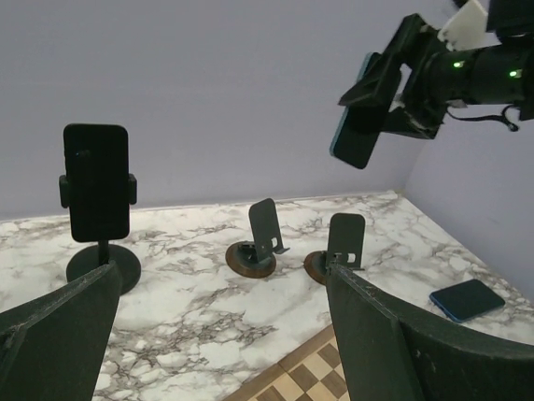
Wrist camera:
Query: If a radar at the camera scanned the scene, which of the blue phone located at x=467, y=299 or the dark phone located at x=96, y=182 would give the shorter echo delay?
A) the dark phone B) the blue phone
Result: A
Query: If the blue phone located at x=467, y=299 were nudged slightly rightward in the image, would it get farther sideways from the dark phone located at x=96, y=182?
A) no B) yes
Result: B
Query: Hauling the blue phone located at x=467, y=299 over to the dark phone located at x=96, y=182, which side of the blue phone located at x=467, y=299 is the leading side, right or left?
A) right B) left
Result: B
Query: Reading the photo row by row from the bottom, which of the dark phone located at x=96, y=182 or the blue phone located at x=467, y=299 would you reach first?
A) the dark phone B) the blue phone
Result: B
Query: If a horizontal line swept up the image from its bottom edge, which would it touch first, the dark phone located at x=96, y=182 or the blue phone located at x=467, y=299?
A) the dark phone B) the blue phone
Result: B
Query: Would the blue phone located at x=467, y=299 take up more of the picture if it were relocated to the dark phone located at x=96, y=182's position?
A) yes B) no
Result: A
